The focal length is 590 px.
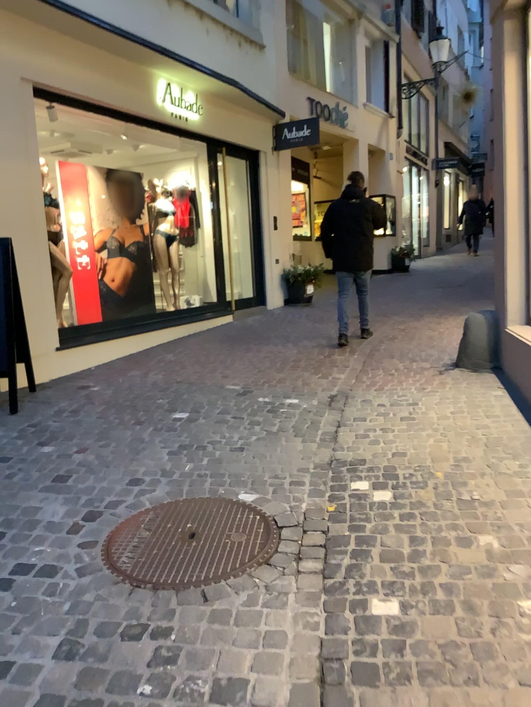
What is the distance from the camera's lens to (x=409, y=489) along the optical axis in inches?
110

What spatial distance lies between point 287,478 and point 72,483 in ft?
3.62

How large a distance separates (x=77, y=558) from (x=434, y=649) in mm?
1385

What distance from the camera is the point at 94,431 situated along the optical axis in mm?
3785

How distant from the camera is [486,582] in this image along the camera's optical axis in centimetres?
204

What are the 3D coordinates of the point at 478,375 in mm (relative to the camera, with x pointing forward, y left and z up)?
(4648, -1681, -235)

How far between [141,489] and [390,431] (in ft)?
5.04

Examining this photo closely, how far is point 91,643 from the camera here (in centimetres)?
185

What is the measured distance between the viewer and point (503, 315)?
459cm

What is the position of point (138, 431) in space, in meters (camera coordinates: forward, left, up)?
(3.78, 0.80, -0.54)

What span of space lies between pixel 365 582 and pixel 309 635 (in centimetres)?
34

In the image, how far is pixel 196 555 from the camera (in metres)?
2.35

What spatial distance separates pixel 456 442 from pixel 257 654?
1936 millimetres

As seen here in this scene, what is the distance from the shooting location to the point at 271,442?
3.53 meters

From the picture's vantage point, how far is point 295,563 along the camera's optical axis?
227 centimetres

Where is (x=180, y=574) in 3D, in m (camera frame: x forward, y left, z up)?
(2.22, 0.32, -0.86)

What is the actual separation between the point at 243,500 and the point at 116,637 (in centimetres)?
102

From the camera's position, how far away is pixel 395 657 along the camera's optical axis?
1734mm

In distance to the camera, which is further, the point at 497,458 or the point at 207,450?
the point at 207,450
